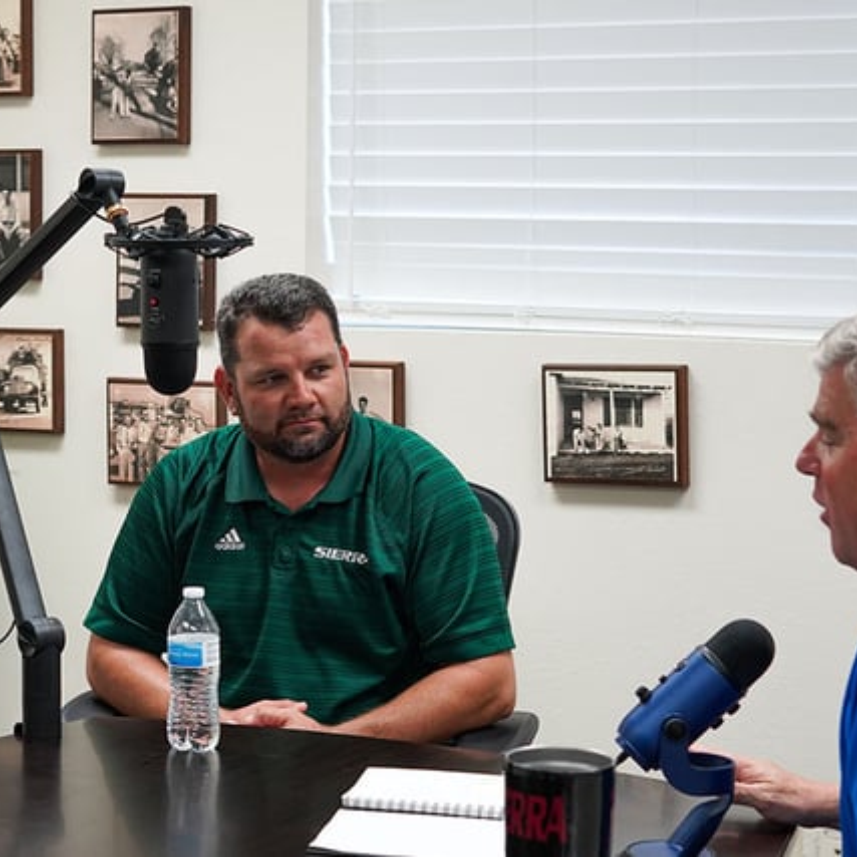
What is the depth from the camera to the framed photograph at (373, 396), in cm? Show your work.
Edge pixels: (397, 361), (397, 425)
True size across the line of sight ≈ 14.5 cm
Apparent size = 425 - 361 = 64 px
Focal length ≈ 1810 px
Distance = focal length × true size / apparent size = 1810 × 14.5 / 64 = 410.1 cm
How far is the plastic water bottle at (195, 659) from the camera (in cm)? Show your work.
Edge pixels: (191, 585), (191, 752)
True size across the line of sight ≈ 22.9 cm
Apparent size = 752 - 585 = 167 px
Distance = focal length × true size / apparent size = 1810 × 22.9 / 167 = 248.2 cm
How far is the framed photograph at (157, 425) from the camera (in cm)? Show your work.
Edge pixels: (106, 423), (223, 423)
True size across the line of sight ≈ 28.1 cm
Apparent size = 223 - 106 = 117 px
Distance = focal length × true size / apparent size = 1810 × 28.1 / 117 = 434.7 cm
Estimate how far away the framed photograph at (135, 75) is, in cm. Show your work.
Edge pixels: (141, 7), (141, 144)
True size across the line of sight ≈ 32.2 cm
Apparent size = 144 - 7 = 137 px
Distance = focal length × true size / apparent size = 1810 × 32.2 / 137 = 425.4 cm
